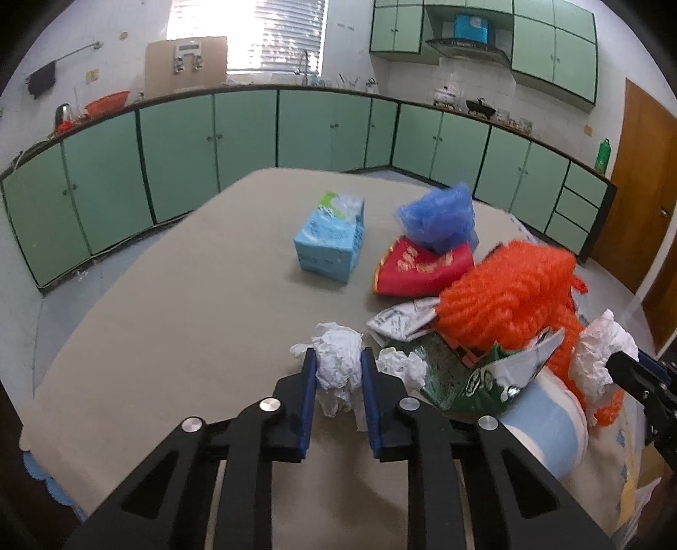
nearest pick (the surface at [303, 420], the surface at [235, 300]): the surface at [303, 420]
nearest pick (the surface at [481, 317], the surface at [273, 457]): the surface at [273, 457]
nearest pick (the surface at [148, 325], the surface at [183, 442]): the surface at [183, 442]
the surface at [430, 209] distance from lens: 0.213 m
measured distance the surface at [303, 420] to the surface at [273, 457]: 0.016 m
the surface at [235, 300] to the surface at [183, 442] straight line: 0.149 m
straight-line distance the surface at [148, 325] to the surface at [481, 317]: 0.230 m
